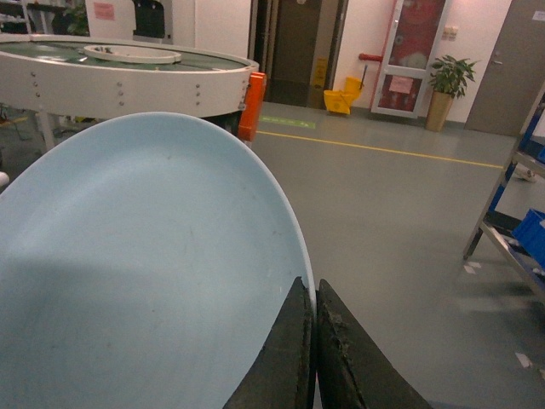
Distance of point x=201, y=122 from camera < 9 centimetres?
No
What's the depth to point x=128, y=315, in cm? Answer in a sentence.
The depth of point x=128, y=315 is 14 centimetres.
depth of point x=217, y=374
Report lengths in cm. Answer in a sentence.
Point x=217, y=374 sits 11 centimetres from the camera.
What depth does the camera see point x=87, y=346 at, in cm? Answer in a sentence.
The estimated depth of point x=87, y=346 from the camera is 13 centimetres.
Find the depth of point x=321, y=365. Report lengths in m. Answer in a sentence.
In camera coordinates, point x=321, y=365 has a depth of 0.08 metres.
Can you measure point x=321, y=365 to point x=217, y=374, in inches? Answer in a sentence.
The straight-line distance between point x=321, y=365 and point x=217, y=374 is 2 inches.
